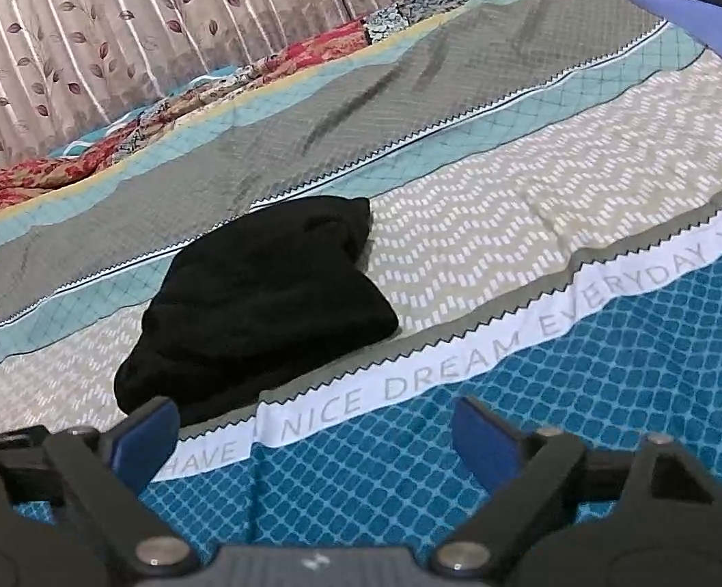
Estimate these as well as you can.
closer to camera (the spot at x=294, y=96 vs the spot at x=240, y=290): the spot at x=240, y=290
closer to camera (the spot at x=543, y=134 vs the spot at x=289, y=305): the spot at x=289, y=305
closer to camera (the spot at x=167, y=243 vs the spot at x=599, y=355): the spot at x=599, y=355
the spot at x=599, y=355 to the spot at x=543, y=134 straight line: 14.7 inches
